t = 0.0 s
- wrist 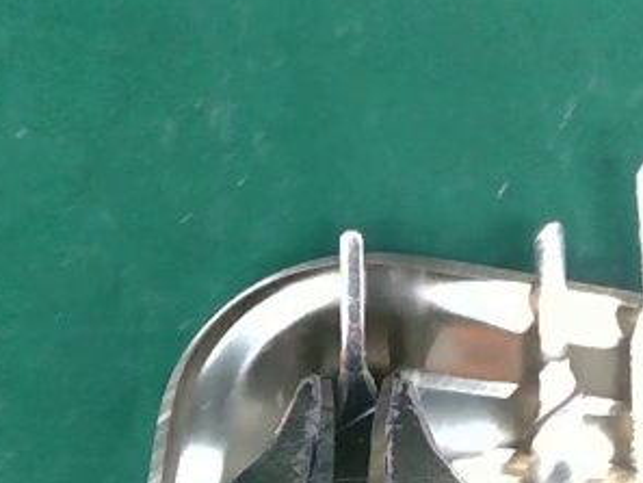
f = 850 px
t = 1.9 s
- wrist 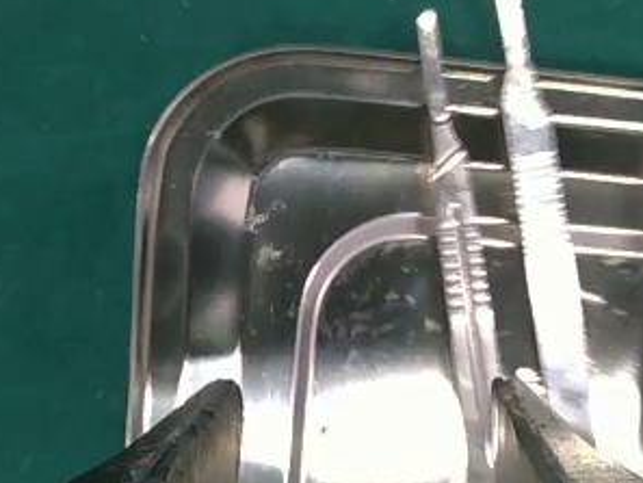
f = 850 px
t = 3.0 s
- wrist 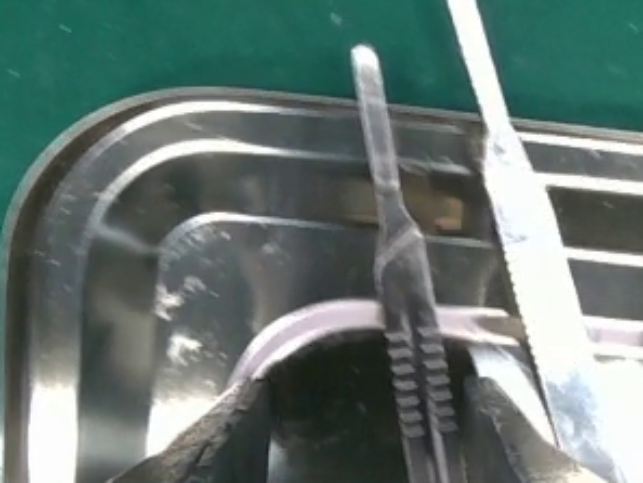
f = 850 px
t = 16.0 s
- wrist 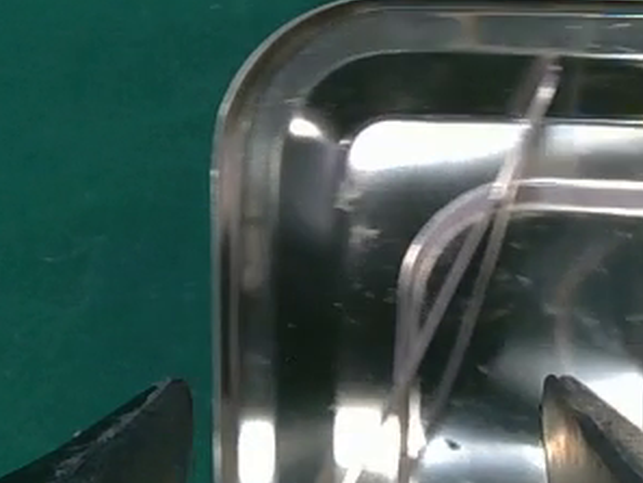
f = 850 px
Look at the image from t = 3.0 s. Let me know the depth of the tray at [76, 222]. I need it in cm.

14.6

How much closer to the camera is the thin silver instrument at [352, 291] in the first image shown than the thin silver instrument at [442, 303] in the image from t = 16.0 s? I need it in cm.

3.1

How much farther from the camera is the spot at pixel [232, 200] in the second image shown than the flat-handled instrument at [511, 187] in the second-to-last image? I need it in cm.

5.0

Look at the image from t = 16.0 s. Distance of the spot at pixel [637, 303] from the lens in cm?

16.3

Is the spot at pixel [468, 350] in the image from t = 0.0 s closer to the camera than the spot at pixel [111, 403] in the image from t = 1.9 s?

yes

